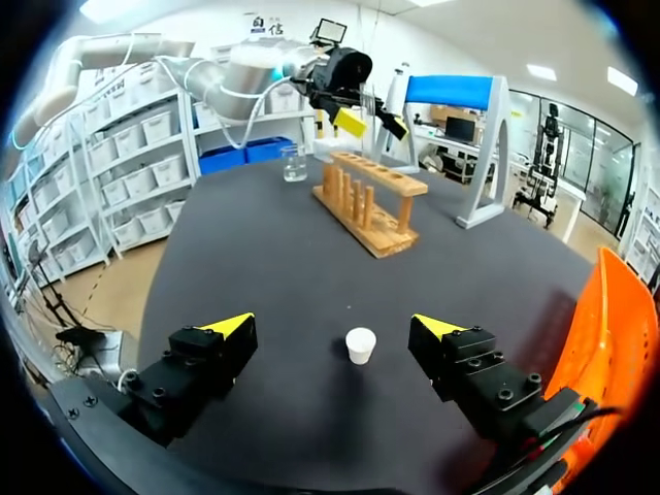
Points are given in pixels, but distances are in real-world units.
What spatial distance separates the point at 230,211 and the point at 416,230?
339 millimetres

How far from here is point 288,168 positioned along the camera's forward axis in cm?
50.6

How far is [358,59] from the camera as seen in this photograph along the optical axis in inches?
9.44

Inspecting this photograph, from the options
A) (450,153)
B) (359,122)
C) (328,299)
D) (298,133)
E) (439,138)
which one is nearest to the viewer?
(328,299)

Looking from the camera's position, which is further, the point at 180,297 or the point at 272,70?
the point at 272,70

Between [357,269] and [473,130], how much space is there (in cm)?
223.0

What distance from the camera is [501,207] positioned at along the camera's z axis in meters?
0.36

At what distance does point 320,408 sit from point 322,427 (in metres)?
0.01

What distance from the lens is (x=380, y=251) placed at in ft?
0.84

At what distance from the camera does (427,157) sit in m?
2.75

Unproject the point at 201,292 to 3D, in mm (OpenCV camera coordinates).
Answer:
(-155, 60, 215)

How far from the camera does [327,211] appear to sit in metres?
0.37

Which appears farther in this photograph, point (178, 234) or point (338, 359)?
point (178, 234)

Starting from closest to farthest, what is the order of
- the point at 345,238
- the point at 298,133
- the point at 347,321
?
the point at 347,321 → the point at 345,238 → the point at 298,133

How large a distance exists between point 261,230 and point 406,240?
8.48 inches

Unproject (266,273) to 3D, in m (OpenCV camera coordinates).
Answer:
(-0.079, 0.038, 0.243)

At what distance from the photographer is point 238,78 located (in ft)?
0.95

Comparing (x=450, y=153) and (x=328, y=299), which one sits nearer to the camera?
(x=328, y=299)

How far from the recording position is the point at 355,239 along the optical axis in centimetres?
29.8

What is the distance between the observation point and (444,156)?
116.70 inches

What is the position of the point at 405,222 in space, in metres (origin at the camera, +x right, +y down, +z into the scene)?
(0.091, -0.024, 0.268)

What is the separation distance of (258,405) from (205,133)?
2.49 m

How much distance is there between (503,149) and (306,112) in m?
1.86
